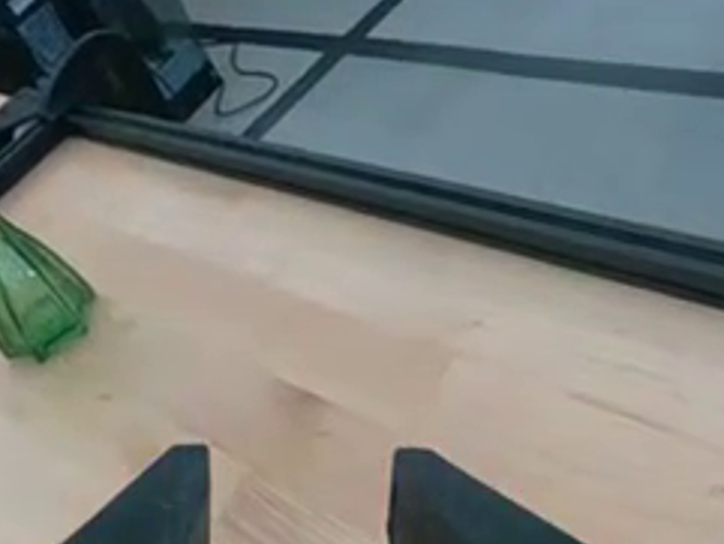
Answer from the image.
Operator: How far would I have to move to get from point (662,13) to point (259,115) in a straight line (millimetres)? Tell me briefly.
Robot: Straight-line distance, point (662,13) to point (259,115): 925 millimetres.
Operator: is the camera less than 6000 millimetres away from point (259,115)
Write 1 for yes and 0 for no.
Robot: 1
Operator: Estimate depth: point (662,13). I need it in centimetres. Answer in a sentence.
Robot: In this image, the depth of point (662,13) is roughly 215.1 centimetres.
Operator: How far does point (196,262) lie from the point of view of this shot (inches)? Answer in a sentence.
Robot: In camera coordinates, point (196,262) has a depth of 22.5 inches.
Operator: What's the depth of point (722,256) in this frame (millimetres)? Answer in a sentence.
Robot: The depth of point (722,256) is 427 millimetres.
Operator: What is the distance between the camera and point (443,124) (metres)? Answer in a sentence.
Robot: The camera sees point (443,124) at a depth of 2.129 metres.
